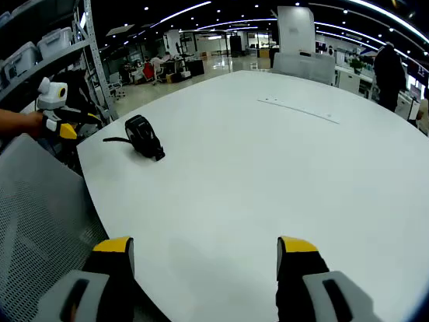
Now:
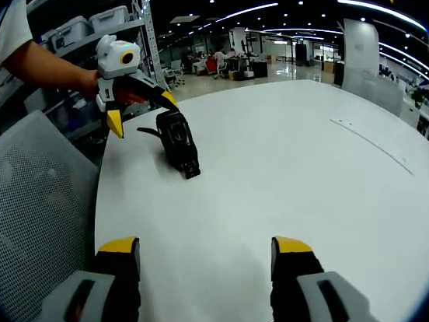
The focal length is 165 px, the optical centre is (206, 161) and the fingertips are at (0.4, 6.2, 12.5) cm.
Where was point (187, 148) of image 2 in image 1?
[152, 141]
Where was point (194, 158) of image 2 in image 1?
[158, 146]
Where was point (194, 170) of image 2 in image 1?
[161, 153]
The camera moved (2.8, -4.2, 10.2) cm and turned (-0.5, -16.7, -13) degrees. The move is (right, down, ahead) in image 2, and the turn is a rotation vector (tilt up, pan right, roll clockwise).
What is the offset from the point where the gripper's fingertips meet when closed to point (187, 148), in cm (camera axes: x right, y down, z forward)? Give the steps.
Same point in image 1: (152, 141)
Lens distortion: too large to triangulate
Depth by eye ≈ 24.7 cm
Right of the camera = (x - centre x) * depth / focal length = (187 - 206) * 24.7 / 165 = -2.8 cm
Down from the camera = (y - centre y) * depth / focal length = (148 - 161) * 24.7 / 165 = -1.9 cm
From the fingertips = (right, down, depth) - fingertips = (-2.8, -1.9, 24.7) - (0.4, 6.2, 12.5) = (-3.2, -8.1, 12.2) cm
Between the fingers? no
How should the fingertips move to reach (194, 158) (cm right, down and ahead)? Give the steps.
Same point in image 1: (158, 146)
Lens distortion: too large to triangulate
Depth by eye ≈ 25.5 cm
Right of the camera = (x - centre x) * depth / focal length = (194 - 206) * 25.5 / 165 = -1.9 cm
Down from the camera = (y - centre y) * depth / focal length = (158 - 161) * 25.5 / 165 = -0.5 cm
From the fingertips = (right, down, depth) - fingertips = (-1.9, -0.5, 25.5) - (0.4, 6.2, 12.5) = (-2.3, -6.7, 13.0) cm
Between the fingers? no
